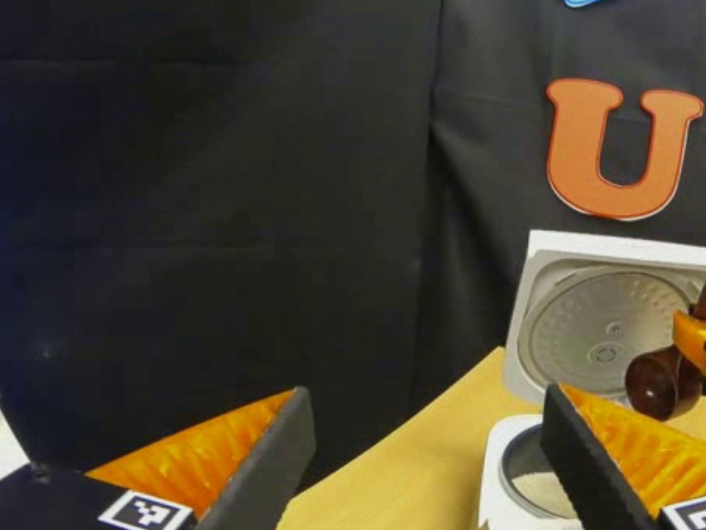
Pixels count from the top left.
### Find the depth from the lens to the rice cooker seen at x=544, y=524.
33 centimeters.

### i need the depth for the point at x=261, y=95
72 centimeters.

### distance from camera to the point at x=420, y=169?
99 centimeters.

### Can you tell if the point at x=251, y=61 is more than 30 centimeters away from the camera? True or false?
True.

